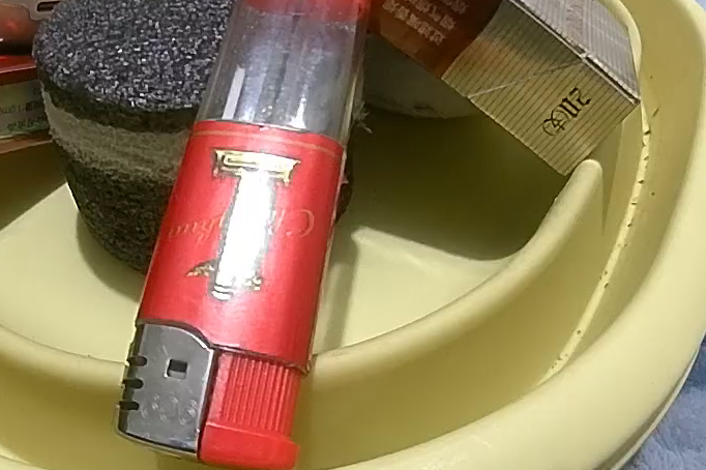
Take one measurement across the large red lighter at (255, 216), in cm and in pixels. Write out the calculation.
True span ≈ 2.0 cm
Opposite edges: (169, 202), (332, 229)
Span in pixels = √((332 - 169)² + (229 - 202)²) = 165 px
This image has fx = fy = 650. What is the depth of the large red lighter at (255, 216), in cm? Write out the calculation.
Distance = focal length × true span / span in pixels = 650 × 2.0 / 165 = 7.9 cm
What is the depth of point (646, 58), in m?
0.143
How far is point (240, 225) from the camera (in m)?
0.075
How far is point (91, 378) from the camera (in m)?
0.089
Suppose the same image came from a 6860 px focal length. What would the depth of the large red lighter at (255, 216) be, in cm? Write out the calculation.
Distance = focal length × true span / span in pixels = 6860 × 2.0 / 165 = 83.2 cm
